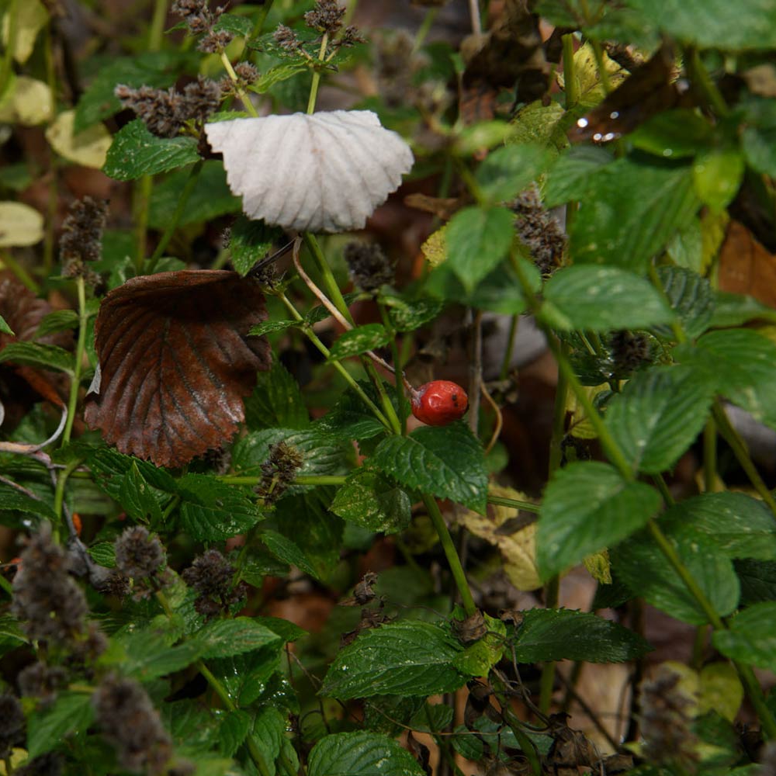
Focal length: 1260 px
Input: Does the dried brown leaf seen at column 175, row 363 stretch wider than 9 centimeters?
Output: No.
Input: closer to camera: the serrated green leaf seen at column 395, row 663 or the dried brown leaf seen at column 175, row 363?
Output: The serrated green leaf.
